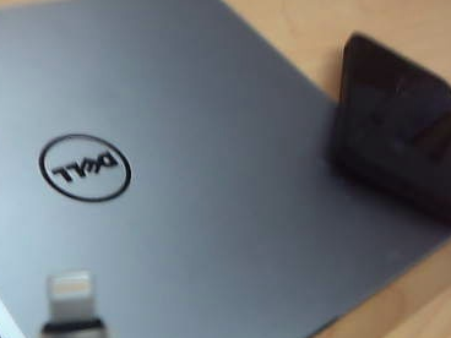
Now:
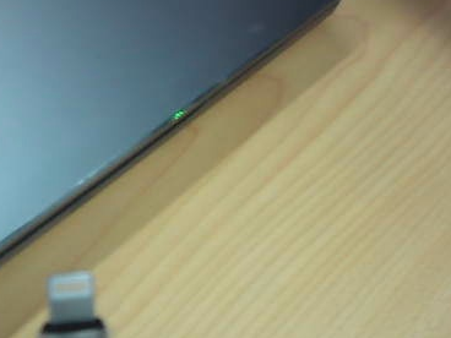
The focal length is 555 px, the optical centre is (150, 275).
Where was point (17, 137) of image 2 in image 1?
[201, 328]
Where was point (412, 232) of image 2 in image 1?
out of view
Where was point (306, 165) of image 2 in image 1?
out of view
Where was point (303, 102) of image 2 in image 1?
[422, 316]
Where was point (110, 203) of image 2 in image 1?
out of view
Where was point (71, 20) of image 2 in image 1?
[244, 230]
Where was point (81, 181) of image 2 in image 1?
out of view
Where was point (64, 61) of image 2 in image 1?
[238, 265]
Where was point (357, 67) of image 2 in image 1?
out of view
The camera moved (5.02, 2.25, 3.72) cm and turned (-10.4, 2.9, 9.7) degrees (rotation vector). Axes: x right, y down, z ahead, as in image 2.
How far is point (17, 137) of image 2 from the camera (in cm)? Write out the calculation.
In image 1: (201, 328)
Lens distortion: small
With the camera's turn undone = (201, 328) rotated by (10.4, -2.9, -9.7) degrees = (172, 220)
Disparity in x = 172 - 17 = 155 px
Pixels from centre = 172 - 150 = 22 px
Depth = (focal length * move right - pixels from centre * move ahead) / disparity = (555 * 5.02 - 22 * 3.72) / 155 = (2786.1 - 81.84) / 155 = 2704.26 / 155 = 17.4 cm
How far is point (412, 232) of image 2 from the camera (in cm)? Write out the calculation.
In image 1: out of view, so can't triangulate
Estimated depth: about 21.4 cm
